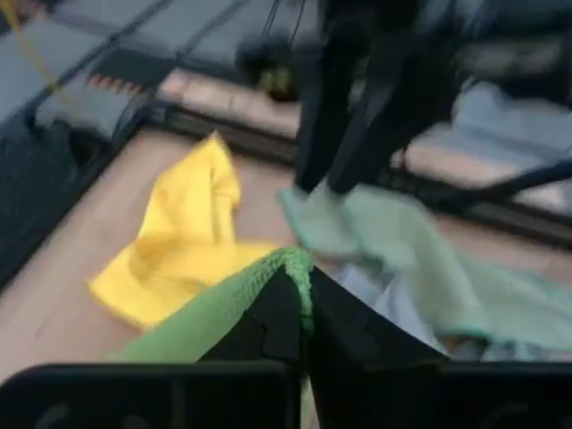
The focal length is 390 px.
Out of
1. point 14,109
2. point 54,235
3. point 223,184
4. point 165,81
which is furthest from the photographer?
point 14,109

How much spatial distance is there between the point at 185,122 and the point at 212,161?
117 mm

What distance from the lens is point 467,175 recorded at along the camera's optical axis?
2.201 feet

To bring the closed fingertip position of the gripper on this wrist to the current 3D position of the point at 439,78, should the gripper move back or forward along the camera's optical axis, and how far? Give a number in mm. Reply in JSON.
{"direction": "forward", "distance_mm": 73}

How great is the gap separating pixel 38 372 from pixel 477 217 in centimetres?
64.7

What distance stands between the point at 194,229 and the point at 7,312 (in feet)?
0.72

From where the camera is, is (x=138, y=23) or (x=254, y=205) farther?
(x=138, y=23)

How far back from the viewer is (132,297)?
0.42 metres

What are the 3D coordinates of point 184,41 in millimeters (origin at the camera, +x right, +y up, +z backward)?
(-661, 1120, -2459)

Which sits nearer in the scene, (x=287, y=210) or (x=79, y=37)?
(x=287, y=210)

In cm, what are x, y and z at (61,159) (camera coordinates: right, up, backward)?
(-54.9, 13.5, -90.7)

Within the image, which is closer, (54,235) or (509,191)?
(54,235)

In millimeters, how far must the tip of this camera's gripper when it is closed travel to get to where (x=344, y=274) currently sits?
349

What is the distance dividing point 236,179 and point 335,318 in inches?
19.39

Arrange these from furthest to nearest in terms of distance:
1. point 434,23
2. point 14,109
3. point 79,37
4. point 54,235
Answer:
point 79,37 > point 14,109 > point 54,235 > point 434,23

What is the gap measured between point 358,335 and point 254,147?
56.9cm

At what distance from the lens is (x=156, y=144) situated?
598 mm

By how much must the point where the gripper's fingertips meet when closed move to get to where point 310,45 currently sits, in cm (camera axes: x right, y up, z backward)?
(0.9, 11.3, -10.5)

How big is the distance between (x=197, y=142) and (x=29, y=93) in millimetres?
1780

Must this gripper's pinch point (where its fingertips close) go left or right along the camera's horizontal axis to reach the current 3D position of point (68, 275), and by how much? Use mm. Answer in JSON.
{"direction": "left", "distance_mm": 257}

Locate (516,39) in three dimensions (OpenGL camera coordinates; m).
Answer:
(0.100, 0.076, -0.173)

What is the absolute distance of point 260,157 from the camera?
2.019ft

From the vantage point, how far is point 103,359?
0.38m

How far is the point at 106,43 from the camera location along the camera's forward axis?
7.552 ft

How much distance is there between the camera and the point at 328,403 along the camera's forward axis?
7.7cm

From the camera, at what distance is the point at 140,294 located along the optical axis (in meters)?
0.42

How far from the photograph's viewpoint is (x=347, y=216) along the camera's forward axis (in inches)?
20.54
